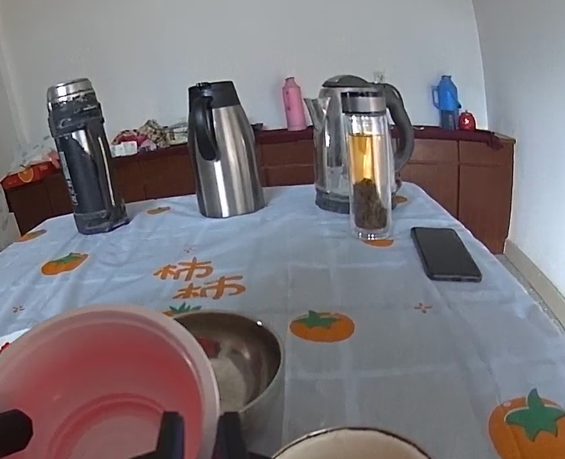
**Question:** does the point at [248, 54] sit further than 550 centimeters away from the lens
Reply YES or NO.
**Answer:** NO.

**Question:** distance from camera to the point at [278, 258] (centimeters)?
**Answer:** Relative to the camera, the point at [278, 258] sits at a depth of 53.5 centimeters.

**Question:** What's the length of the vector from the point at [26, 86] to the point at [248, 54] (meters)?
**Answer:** The estimated distance from the point at [248, 54] to the point at [26, 86] is 1.820 meters.

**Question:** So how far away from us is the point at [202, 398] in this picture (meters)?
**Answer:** The point at [202, 398] has a depth from the camera of 0.117 meters.

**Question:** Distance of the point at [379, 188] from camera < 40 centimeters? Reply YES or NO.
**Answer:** NO.

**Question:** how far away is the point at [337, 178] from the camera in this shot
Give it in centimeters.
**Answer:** The depth of the point at [337, 178] is 71.7 centimeters.

